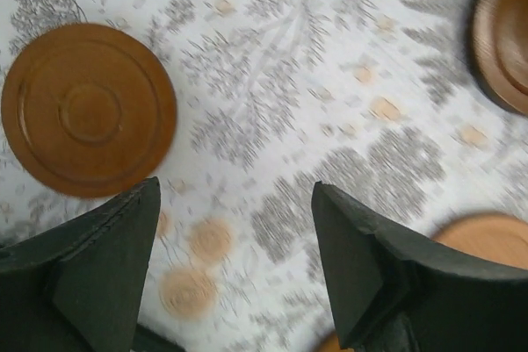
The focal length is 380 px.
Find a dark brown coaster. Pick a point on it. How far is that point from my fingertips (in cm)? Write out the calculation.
Where the fingertips would meet: pixel (236, 192), depth: about 14.9 cm
Dark brown coaster: pixel (88, 96), depth: about 23.5 cm
Ahead = object depth - fingertip depth = 23.5 - 14.9 = 8.6 cm
Right of the fingertips: about -9.3 cm
Down from the fingertips: about -4.9 cm
Distance = sqrt(ahead^2 + right^2 + down^2) = sqrt(8.6^2 + (-9.3)^2 + (-4.9)^2) = 13.6 cm
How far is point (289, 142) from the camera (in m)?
0.243
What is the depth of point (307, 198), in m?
0.248
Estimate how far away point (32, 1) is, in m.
0.234
